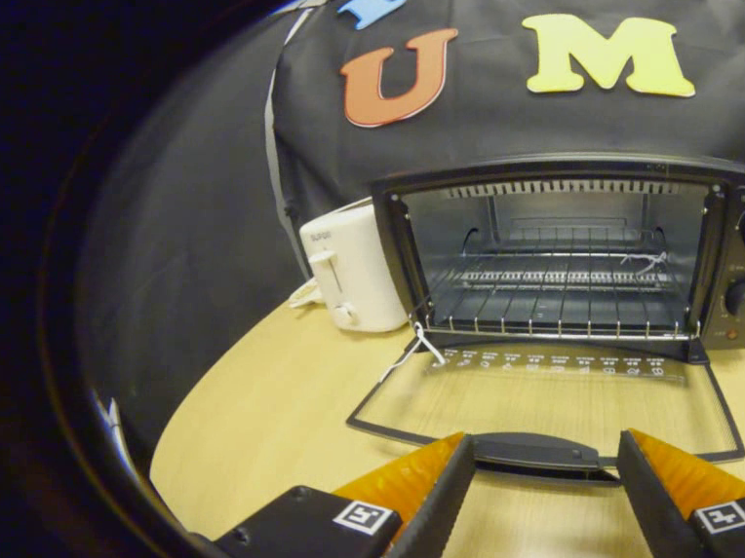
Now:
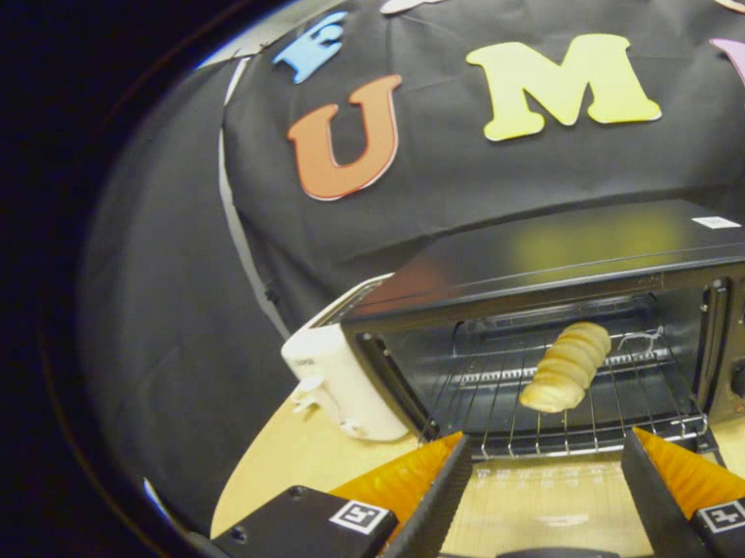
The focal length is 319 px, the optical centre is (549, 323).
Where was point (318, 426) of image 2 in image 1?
[308, 324]
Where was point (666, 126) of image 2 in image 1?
[697, 103]
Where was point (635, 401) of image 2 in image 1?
[633, 314]
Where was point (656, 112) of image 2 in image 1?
[690, 90]
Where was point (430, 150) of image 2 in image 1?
[473, 93]
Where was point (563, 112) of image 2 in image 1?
[603, 77]
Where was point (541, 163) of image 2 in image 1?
[575, 116]
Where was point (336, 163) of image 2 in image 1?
[382, 95]
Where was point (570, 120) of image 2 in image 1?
[609, 84]
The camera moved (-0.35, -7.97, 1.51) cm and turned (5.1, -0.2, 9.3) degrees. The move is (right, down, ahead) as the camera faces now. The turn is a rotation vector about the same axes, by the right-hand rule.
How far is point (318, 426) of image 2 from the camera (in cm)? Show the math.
In image 1: (308, 324)
Lens distortion: too large to triangulate
Depth by eye ≈ 35.7 cm
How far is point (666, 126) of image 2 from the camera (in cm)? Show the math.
In image 1: (697, 103)
Lens distortion: too large to triangulate
Depth by eye ≈ 45.3 cm
